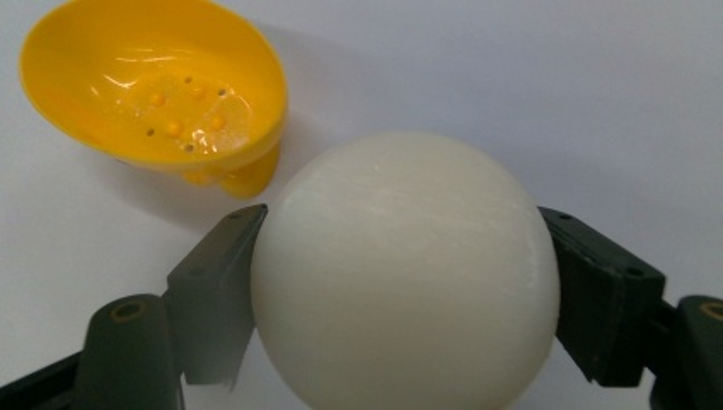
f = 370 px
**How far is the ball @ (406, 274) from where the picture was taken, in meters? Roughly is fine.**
0.07m

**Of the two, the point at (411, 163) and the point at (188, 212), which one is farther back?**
the point at (188, 212)

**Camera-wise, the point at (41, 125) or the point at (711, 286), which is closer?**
the point at (711, 286)

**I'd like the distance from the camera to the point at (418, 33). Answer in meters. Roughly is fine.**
0.20m

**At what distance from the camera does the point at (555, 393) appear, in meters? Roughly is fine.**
0.14m

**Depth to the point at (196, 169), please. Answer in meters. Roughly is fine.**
0.14m

